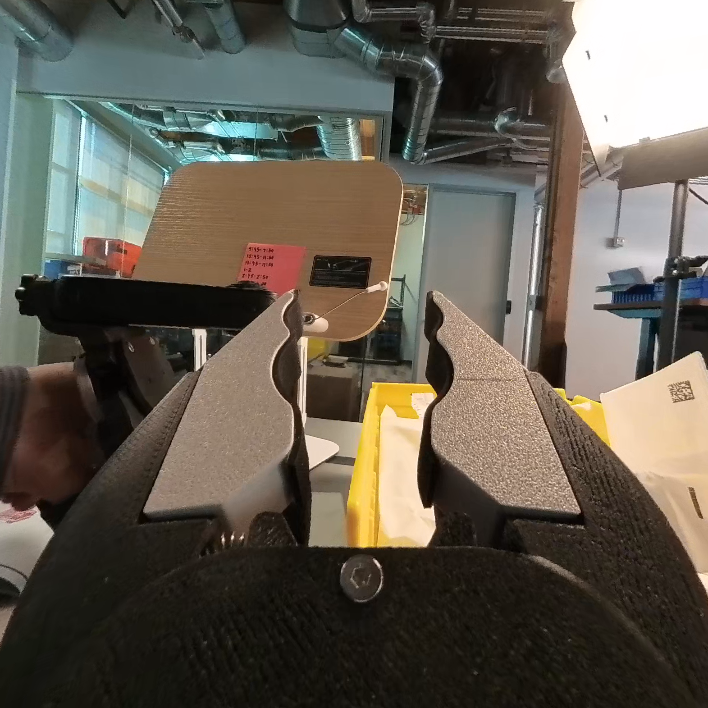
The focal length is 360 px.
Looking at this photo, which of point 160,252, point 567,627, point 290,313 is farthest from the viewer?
point 160,252

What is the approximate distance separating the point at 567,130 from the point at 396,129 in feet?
4.989

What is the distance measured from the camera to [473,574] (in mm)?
53

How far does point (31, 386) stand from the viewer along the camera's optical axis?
206mm

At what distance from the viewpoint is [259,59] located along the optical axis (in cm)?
262.1

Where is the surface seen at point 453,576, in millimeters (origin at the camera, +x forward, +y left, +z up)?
(53, -14, -30)

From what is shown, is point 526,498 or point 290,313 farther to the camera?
point 290,313

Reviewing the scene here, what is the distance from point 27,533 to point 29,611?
27.0 centimetres

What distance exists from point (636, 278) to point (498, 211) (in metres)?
2.280

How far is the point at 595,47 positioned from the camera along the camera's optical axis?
47.9 cm

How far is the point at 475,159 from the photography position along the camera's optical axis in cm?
377.4

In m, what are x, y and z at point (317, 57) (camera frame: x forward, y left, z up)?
(2.580, 0.265, 2.257)

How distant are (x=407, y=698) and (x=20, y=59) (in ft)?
14.288

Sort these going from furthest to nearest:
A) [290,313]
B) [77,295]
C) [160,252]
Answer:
[160,252], [77,295], [290,313]

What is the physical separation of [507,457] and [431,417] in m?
0.017

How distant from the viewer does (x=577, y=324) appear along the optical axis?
4.092m

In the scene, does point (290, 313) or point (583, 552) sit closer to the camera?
point (583, 552)

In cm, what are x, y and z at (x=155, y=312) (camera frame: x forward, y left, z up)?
(19.7, 10.6, 2.4)

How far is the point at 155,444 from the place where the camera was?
78mm

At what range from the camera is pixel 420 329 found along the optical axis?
4050mm

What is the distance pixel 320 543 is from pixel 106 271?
172.95 inches

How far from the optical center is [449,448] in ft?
0.244
